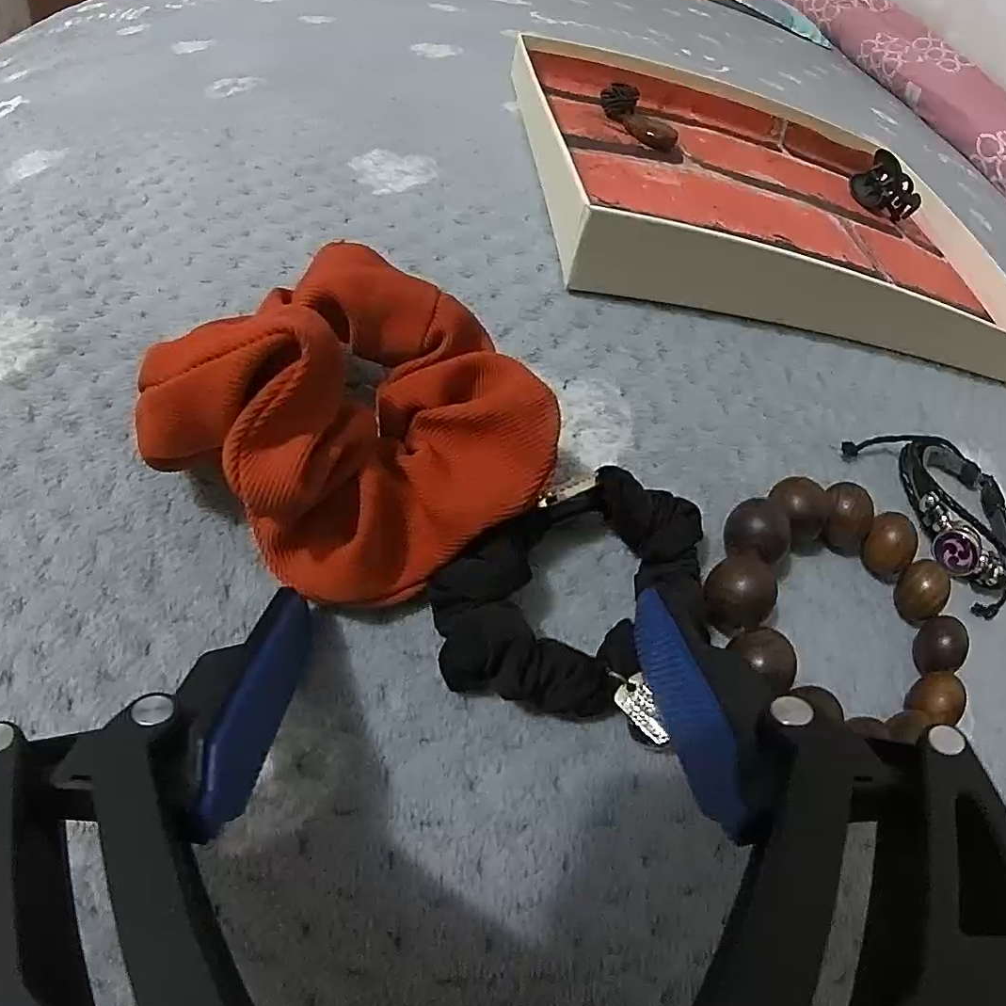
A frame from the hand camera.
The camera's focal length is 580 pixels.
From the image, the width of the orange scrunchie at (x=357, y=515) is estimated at 6.5 cm.
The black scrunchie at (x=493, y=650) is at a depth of 10.9 cm.
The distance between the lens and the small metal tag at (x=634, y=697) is 11.2 cm.
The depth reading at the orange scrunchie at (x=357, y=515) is 11.7 cm.
